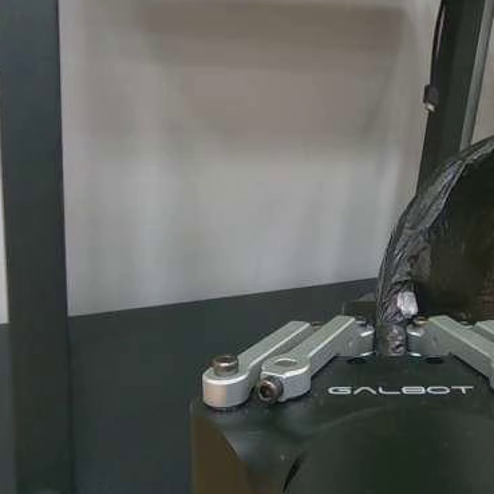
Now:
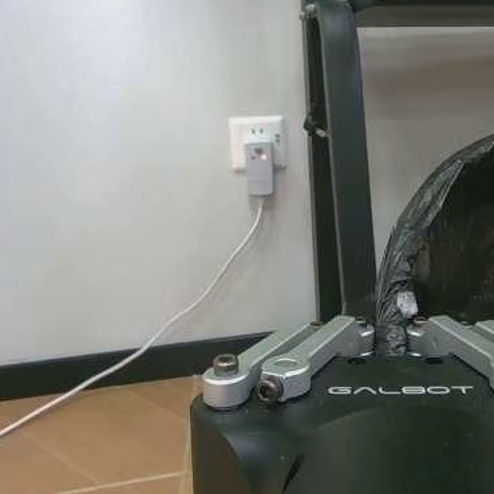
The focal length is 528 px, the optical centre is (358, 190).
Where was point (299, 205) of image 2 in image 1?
hidden
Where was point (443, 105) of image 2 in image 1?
[235, 54]
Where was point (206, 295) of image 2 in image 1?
out of view
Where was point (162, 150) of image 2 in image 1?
out of view
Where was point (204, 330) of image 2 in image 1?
out of view
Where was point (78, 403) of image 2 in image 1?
out of view
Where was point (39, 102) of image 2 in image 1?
out of view
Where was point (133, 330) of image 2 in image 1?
out of view
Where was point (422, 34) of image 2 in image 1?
out of view
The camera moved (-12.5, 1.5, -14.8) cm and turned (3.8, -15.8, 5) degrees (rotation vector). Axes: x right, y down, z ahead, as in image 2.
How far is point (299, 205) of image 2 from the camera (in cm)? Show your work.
Match in image 1: hidden, so can't triangulate
Depth by eye: about 88.5 cm
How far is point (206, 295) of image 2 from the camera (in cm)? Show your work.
Match in image 1: out of view, so can't triangulate
Depth by eye: about 88.5 cm
